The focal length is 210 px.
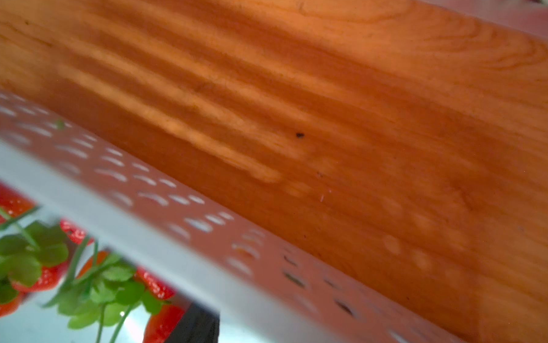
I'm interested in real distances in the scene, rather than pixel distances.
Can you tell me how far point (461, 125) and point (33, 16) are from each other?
0.268m

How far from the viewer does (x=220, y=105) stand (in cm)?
11.8

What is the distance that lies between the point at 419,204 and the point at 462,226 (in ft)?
0.073

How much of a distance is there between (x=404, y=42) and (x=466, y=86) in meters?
0.040

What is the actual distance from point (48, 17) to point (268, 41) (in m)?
0.145

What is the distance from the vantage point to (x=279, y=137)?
0.115 meters

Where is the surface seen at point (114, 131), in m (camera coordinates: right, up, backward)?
(-0.095, 0.022, -0.119)

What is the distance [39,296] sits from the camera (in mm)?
111

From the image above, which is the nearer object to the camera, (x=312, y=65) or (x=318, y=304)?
(x=318, y=304)

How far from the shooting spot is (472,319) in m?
0.103

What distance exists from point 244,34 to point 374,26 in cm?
7.6

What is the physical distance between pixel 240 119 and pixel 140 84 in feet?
0.214

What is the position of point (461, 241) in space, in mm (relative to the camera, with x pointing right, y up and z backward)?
(95, -33, -107)

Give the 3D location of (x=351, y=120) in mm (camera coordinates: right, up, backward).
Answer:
(43, 27, -115)

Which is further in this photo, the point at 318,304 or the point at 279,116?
the point at 279,116

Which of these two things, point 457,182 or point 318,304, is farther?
point 457,182

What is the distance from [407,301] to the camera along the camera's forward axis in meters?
0.105

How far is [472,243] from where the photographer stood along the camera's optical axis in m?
0.106

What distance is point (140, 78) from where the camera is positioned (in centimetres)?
12.2

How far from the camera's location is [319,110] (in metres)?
0.116

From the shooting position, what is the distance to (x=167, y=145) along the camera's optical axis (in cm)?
11.7
